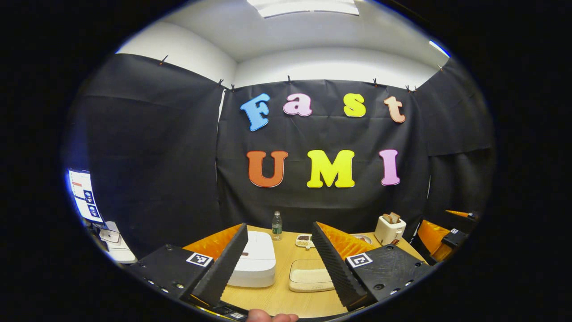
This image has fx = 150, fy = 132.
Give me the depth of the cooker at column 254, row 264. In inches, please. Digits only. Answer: 12.3
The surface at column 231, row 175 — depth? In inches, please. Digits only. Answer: 40.6
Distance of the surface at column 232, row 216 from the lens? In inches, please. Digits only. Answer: 40.4
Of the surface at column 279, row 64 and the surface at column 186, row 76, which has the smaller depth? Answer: surface at column 186, row 76
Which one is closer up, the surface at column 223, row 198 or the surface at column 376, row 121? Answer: surface at column 376, row 121
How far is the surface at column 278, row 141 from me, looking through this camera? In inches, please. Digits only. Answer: 40.1
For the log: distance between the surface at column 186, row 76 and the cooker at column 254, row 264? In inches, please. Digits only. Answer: 52.4
